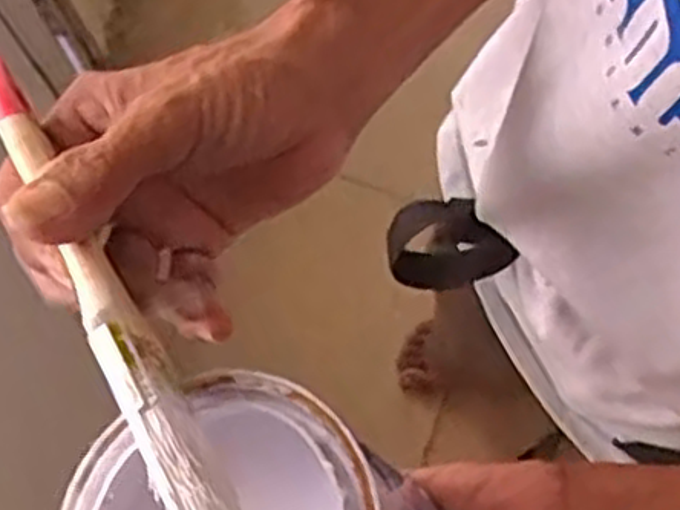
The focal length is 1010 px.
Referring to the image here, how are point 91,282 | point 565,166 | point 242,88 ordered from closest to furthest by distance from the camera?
point 91,282 → point 242,88 → point 565,166

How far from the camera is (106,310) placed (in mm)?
286

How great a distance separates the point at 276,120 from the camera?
0.34 metres

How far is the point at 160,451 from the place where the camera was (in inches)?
10.51

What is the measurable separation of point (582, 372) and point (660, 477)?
107mm

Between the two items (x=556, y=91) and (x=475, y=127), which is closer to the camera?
(x=556, y=91)

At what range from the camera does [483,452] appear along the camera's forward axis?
1.27 meters

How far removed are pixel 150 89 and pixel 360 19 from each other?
80mm

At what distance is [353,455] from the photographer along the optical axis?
0.30 meters

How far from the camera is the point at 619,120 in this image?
12.86 inches

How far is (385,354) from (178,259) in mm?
1098

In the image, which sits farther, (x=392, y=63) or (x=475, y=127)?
(x=475, y=127)

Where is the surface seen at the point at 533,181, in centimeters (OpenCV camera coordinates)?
(7.5, -2.8, 39.4)

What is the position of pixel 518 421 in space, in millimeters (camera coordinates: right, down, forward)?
(228, 213, 1279)

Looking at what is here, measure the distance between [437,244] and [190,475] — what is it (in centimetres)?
28.6

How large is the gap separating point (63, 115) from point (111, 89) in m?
0.02

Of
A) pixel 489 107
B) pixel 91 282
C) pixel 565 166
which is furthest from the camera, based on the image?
pixel 489 107

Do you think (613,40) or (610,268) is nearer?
(613,40)

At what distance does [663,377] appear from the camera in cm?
39.8

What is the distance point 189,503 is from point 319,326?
116.8cm

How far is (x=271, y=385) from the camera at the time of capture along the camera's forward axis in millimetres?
313

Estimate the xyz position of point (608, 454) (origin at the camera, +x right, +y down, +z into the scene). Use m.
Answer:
(0.152, 0.113, 0.566)
